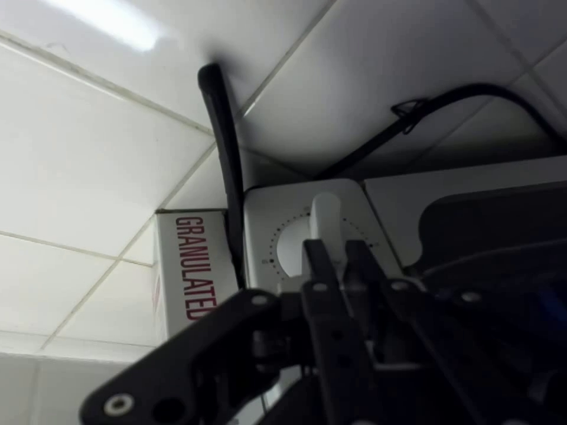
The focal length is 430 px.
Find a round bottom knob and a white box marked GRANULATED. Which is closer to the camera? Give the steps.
Round bottom knob: at (326, 213), depth ≈ 18.4 cm
White box marked GRANULATED: at (196, 265), depth ≈ 22.2 cm
Comparison: 18.4 < 22.2
Answer: round bottom knob
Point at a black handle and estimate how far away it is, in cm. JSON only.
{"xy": [223, 129], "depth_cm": 19.4}
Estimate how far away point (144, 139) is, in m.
0.21
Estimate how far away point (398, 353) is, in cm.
10.9
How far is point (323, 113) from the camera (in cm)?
21.4
